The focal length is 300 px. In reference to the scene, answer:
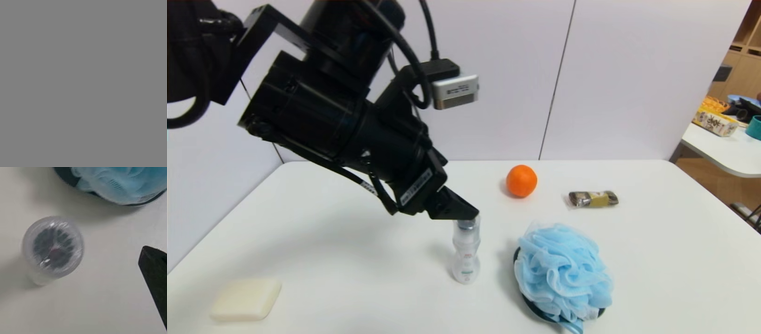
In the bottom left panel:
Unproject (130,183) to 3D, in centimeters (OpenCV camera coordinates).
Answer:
(3.8, -5.8, 27.7)

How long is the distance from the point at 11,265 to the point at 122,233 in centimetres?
12.8

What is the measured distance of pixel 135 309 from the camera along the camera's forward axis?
0.338 m

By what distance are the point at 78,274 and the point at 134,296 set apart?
0.065 m

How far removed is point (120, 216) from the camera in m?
0.350

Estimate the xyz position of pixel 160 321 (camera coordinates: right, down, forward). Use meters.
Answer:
(0.079, 0.076, 0.340)

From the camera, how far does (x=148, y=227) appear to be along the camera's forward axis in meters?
0.352

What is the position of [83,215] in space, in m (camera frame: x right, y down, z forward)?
(-0.002, -0.039, 0.345)

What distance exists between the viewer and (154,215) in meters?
0.355

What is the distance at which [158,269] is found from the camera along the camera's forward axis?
0.403 feet

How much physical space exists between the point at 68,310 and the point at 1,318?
75mm

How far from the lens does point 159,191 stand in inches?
11.44

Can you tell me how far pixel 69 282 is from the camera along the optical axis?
1.092 feet

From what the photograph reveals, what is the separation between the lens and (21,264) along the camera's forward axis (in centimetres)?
32.9

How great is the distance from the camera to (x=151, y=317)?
1.113 feet
